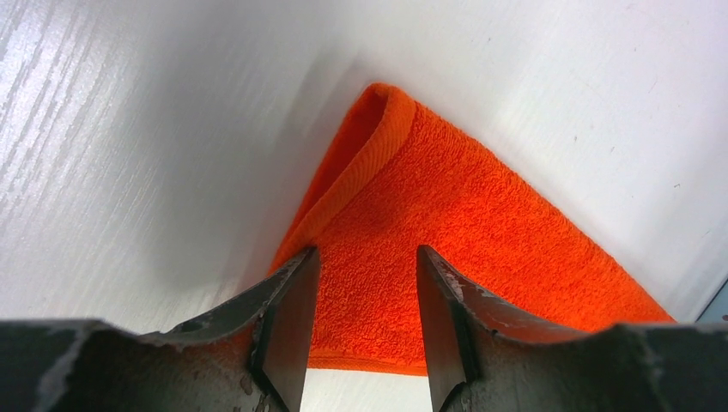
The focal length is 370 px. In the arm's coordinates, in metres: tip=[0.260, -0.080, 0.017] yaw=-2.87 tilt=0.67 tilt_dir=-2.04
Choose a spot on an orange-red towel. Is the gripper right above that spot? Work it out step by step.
Orange-red towel: at (413, 188)
Going straight down, the gripper lands at: (352, 241)
Error right in the picture ≈ 0.029 m
Error up in the picture ≈ 0.019 m
Picture right, in the arm's axes = (cos(yaw), sin(yaw)) = (cos(-2.87), sin(-2.87)) = (-0.963, -0.268)
Picture up, in the arm's axes = (-sin(yaw), cos(yaw)) = (0.268, -0.963)
Move = error right * picture right + error up * picture up = 0.029 * (-0.963, -0.268) + 0.019 * (0.268, -0.963) = (-0.023, -0.026) m
Goal = tip + move = (0.260, -0.080) + (-0.023, -0.026) = (0.237, -0.106) m
Distance to move = sqrt((-0.023)^2 + (-0.026)^2) = 0.035 m
Lined up (within 0.02 m)? 0.035 >= 0.02, so no
